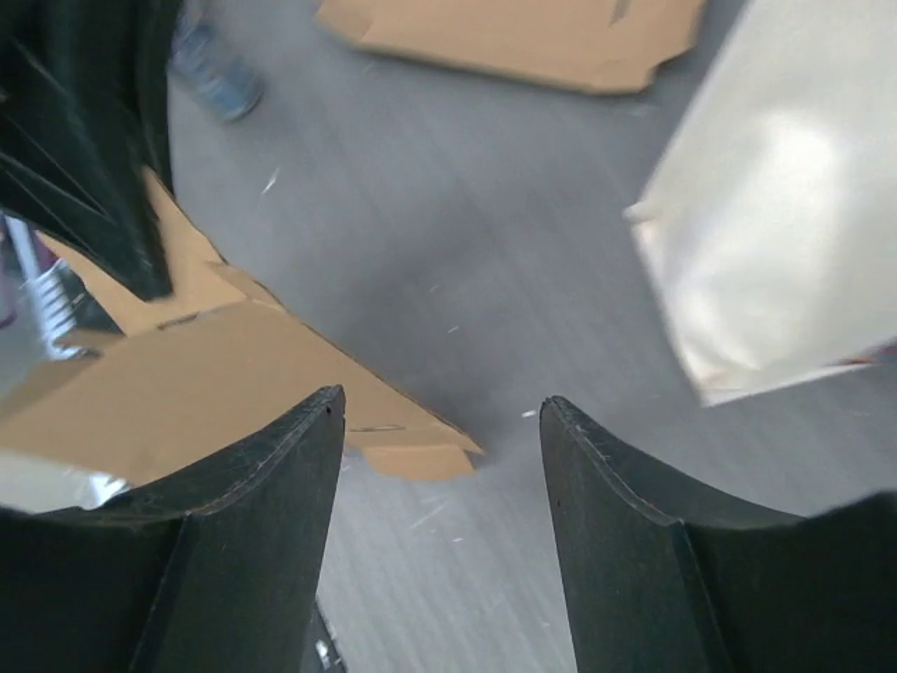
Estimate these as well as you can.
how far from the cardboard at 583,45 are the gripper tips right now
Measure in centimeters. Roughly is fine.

38 centimetres

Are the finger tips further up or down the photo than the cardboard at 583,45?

down

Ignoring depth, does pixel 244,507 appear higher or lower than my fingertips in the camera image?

lower

